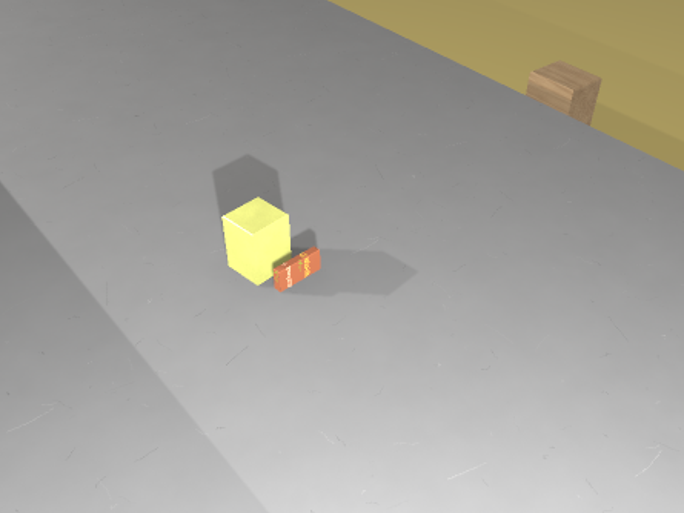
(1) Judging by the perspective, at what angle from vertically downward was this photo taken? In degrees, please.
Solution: 50
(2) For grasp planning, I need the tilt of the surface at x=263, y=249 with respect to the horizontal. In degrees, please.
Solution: 90
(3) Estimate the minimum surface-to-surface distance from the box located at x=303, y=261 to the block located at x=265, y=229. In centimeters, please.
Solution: 1.6
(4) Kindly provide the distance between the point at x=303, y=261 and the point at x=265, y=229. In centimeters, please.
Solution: 5.9
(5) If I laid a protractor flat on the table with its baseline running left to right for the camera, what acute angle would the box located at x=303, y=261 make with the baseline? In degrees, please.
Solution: 42
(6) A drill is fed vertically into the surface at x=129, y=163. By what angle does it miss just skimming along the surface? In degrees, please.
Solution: 90
